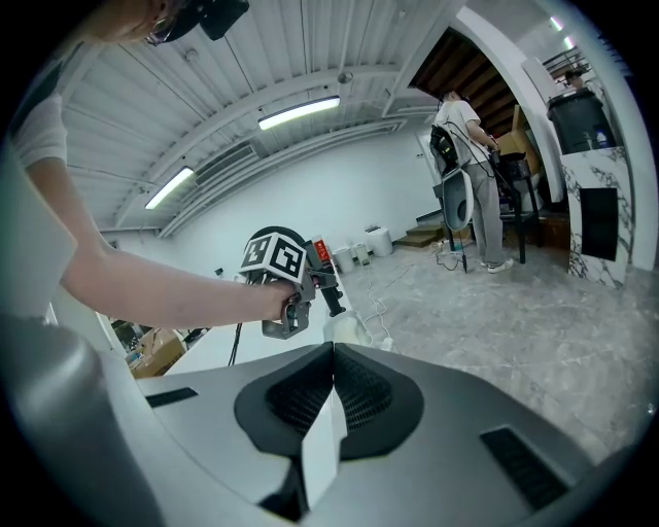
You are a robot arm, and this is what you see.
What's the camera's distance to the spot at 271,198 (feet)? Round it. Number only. 13
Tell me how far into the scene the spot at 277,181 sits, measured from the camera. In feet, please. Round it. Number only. 13
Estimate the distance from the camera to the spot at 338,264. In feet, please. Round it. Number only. 13
